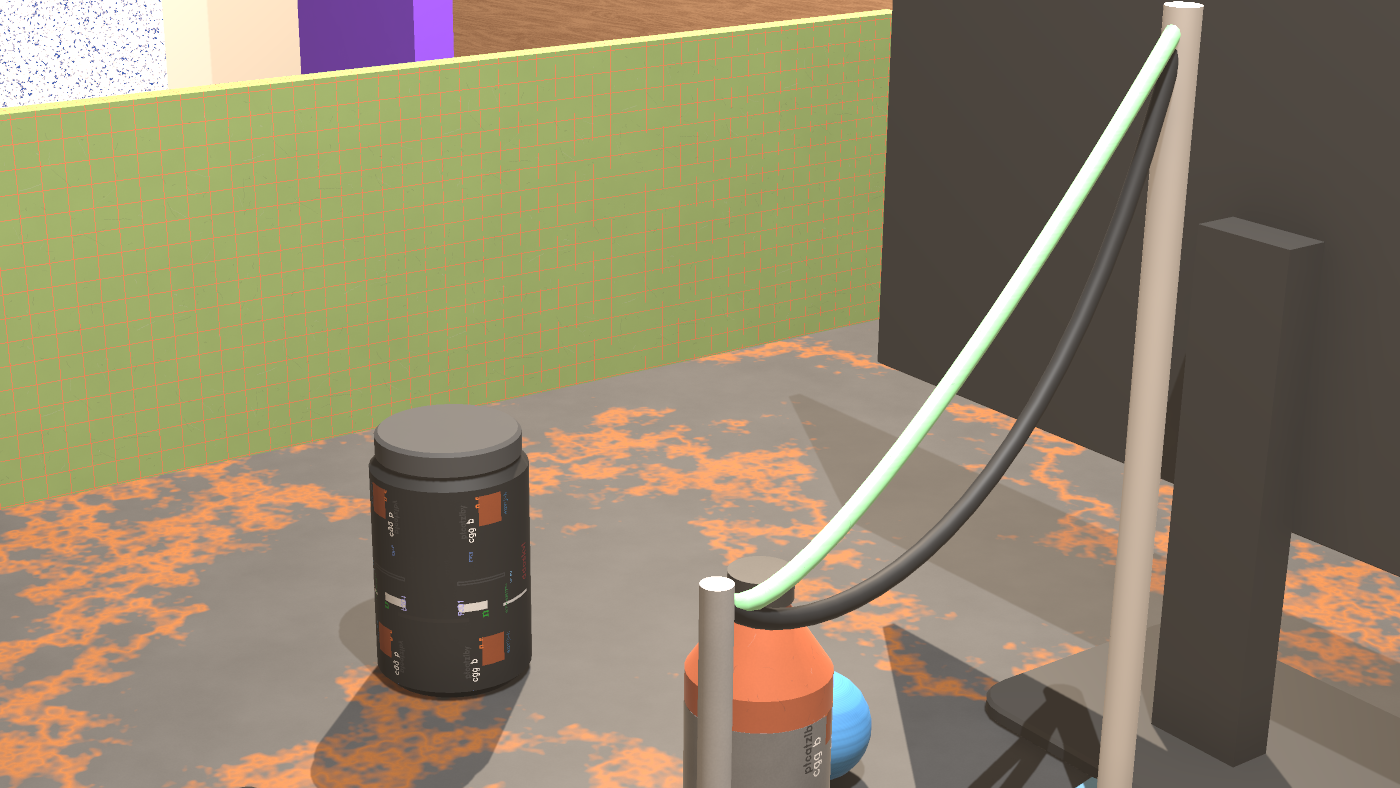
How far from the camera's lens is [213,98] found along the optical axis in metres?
1.474

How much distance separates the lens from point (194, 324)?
1.514 metres

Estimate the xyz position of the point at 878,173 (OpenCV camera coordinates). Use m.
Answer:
(0.157, -0.194, 1.855)

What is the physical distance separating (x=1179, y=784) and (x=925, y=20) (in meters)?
0.439

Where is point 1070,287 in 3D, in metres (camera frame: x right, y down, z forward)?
(0.198, -0.057, 1.125)

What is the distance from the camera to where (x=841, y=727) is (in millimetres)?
1031

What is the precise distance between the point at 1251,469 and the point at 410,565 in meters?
0.433

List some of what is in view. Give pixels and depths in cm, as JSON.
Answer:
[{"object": "bottle", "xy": [770, 698], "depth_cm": 91.1}]

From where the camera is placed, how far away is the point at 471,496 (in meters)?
1.097

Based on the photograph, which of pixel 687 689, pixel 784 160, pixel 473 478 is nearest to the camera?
pixel 687 689

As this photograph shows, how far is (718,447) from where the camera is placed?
149.8cm

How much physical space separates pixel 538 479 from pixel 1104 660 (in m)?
0.439

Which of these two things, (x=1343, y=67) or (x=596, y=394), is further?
(x=596, y=394)

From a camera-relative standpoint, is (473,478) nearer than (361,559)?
Yes

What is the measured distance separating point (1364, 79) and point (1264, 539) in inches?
8.87

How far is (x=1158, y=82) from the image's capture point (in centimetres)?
87.7

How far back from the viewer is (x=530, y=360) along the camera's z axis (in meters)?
1.694

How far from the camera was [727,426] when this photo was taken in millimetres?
1539
